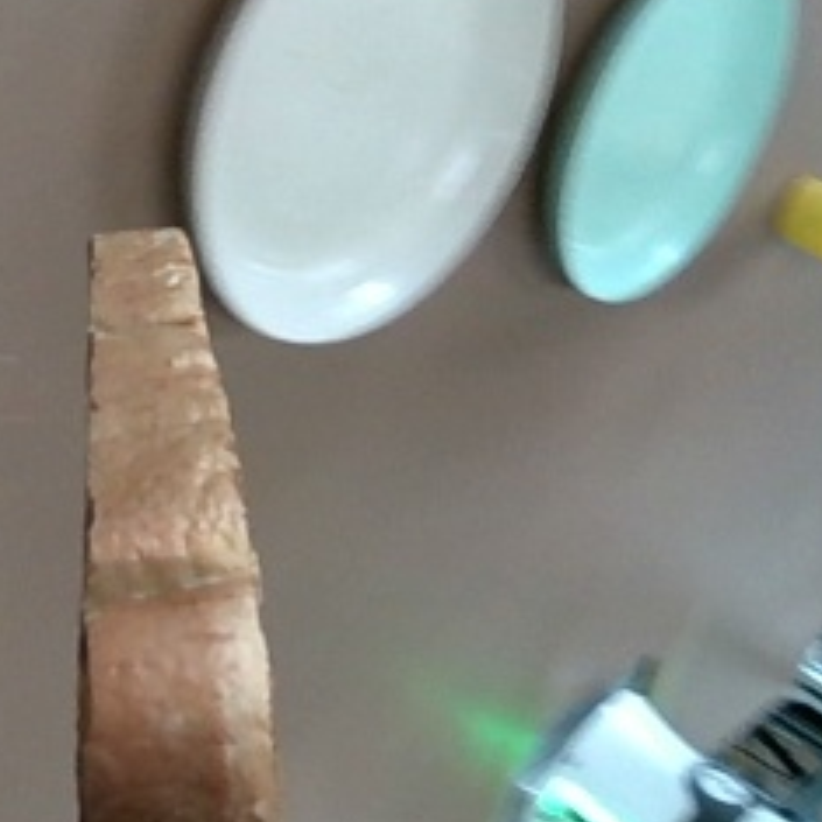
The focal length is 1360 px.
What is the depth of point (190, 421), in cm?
15.6
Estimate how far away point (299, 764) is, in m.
0.800
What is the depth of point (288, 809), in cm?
82.4
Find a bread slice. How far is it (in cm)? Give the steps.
Pixel: (180, 673)
Opposite edges: (78, 704), (271, 704)
Span in pixels = 271 − 78 = 193 px
Real span ≈ 1.7 cm
Distance = focal length × real span / span in pixels = 1360 × 1.7 / 193 = 12.0 cm
